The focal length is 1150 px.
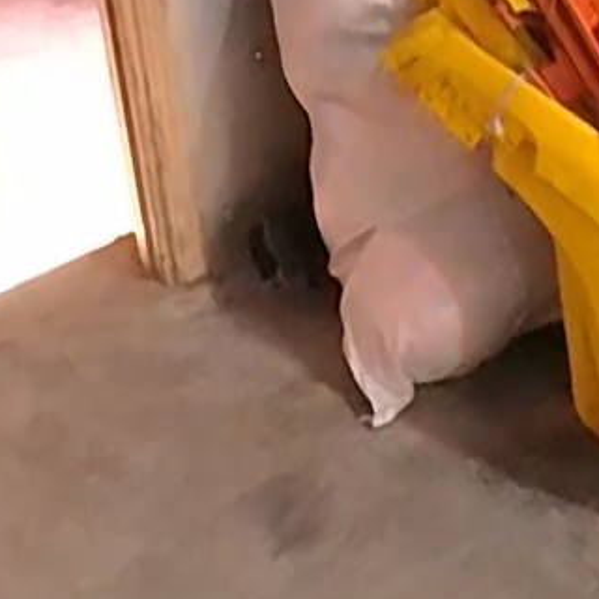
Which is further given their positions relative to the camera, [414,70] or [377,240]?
[377,240]

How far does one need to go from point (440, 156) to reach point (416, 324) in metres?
0.260

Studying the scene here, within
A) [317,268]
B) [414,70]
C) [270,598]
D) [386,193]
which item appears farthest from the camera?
[317,268]

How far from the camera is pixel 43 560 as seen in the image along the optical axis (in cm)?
145.1

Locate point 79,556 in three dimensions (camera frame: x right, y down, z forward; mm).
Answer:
(-265, 312, 1447)

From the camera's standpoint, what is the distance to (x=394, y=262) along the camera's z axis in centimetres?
161.1

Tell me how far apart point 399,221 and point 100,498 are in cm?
54.7

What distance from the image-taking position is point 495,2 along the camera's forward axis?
1.396 meters

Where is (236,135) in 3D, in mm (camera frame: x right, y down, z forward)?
(-119, -314, 2204)

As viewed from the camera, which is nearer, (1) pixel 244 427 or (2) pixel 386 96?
(2) pixel 386 96

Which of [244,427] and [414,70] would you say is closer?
[414,70]

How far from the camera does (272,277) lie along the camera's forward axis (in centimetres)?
180.7

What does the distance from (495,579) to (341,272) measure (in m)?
0.583

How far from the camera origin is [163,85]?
1979mm

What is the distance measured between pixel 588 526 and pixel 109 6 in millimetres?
1153

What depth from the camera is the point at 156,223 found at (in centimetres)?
202.1

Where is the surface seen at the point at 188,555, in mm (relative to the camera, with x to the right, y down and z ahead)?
(-129, 300, 1385)

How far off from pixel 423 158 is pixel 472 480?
427 millimetres

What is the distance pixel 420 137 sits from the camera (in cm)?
150.3

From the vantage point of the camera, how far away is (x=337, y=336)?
5.570ft

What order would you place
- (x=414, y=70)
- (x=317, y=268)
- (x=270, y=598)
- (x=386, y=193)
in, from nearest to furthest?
(x=270, y=598) < (x=414, y=70) < (x=386, y=193) < (x=317, y=268)

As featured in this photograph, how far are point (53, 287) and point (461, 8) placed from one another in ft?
2.836

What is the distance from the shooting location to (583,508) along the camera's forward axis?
132.4 cm
